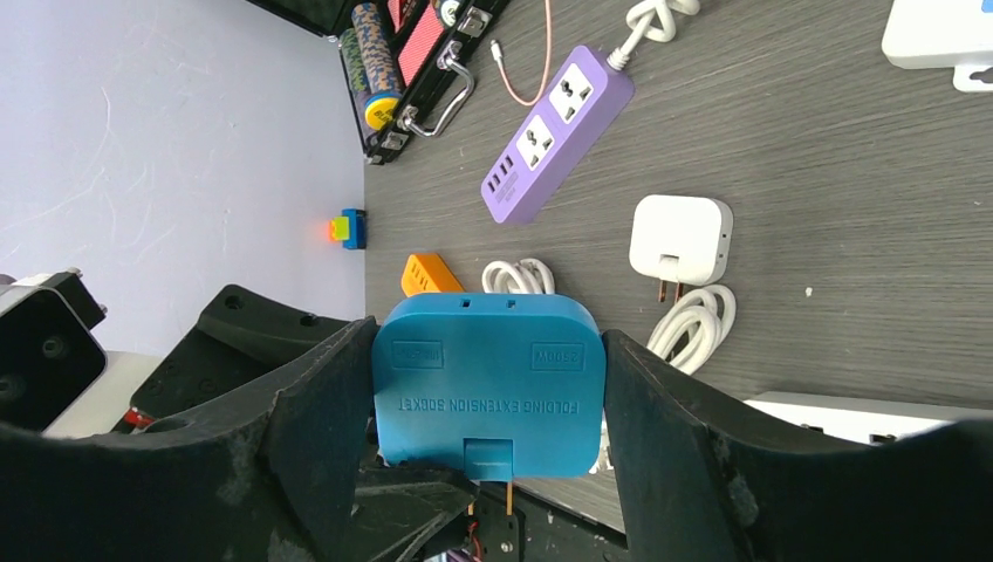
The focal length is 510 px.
Q: Poking the blue folding plug so it drifts toward the white adapter: right or left side, as the camera sees it?
A. right
B. left
A: B.
Q: Which way should the gripper drift, right or left, to bump into the white adapter?
A. left
B. right
A: B.
Q: Of the gripper's left or right sides in the wrist camera view, which one lacks the purple power strip?
A. left
B. right
A: A.
Q: A stop to keep the purple power strip from being dragged toward the gripper should go on which side of the purple power strip, left or right, in the camera's view?
A. left
B. right
A: A.
Q: If you ran a tape measure from the lens to each object, which of the purple power strip or the blue folding plug would give the larger reading?
A. the purple power strip
B. the blue folding plug
A: A.
